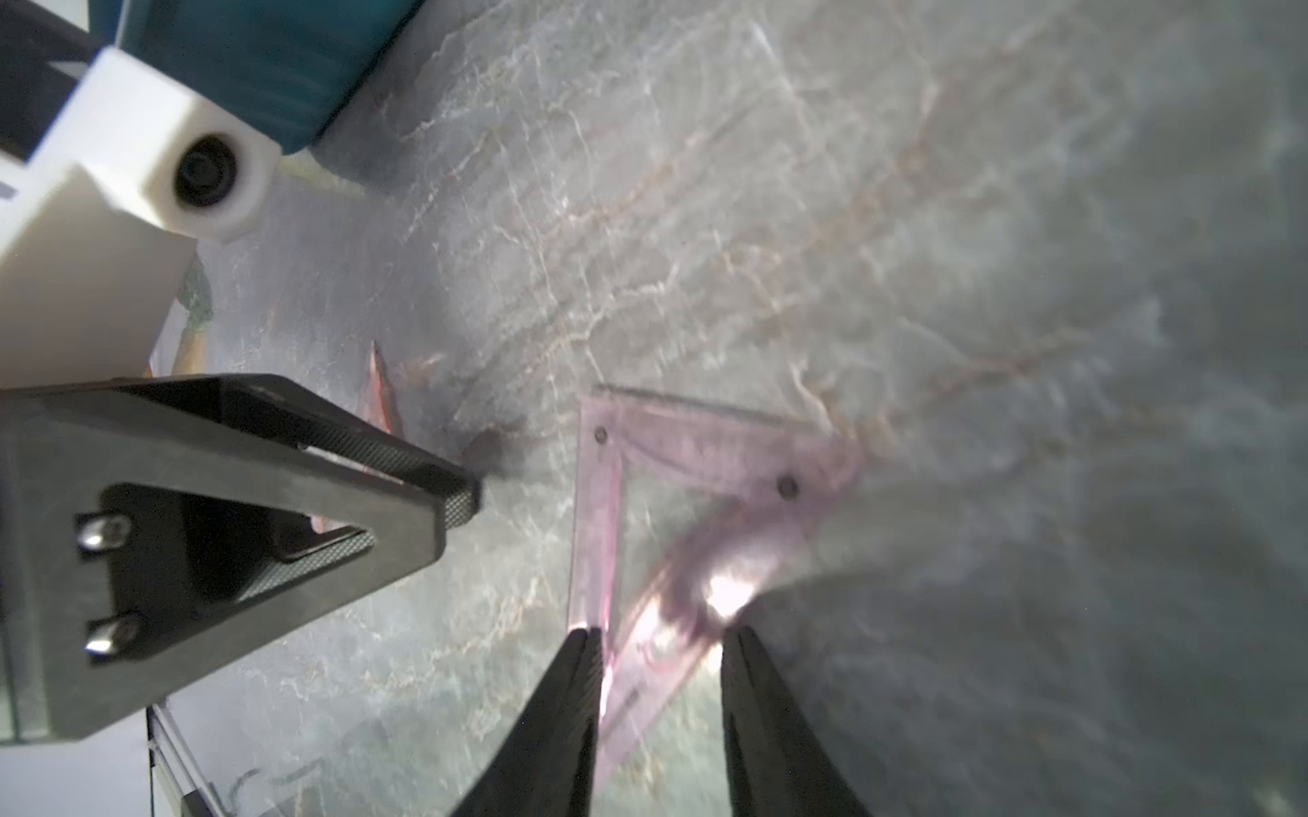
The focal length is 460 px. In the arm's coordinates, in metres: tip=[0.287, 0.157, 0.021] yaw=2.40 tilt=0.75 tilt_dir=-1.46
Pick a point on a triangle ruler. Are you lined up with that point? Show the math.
Triangle ruler: at (679, 454)
Where the gripper would land, going straight down: (692, 632)
Error right in the image ≈ -0.003 m
Error up in the image ≈ 0.038 m
Image right, in the arm's axes = (cos(yaw), sin(yaw)) = (cos(2.40), sin(2.40)) = (-0.737, 0.675)
Image up, in the arm's axes = (-sin(yaw), cos(yaw)) = (-0.675, -0.737)
Move = error right × image right + error up × image up = -0.003 × (-0.737, 0.675) + 0.038 × (-0.675, -0.737) = (-0.023, -0.030) m
Target = tip + move = (0.287, 0.157) + (-0.023, -0.030) = (0.264, 0.127) m
Distance to move = √((-0.023)² + (-0.030)²) = 0.038 m
Lined up (within 0.02 m)? 0.038 ≥ 0.02, so no
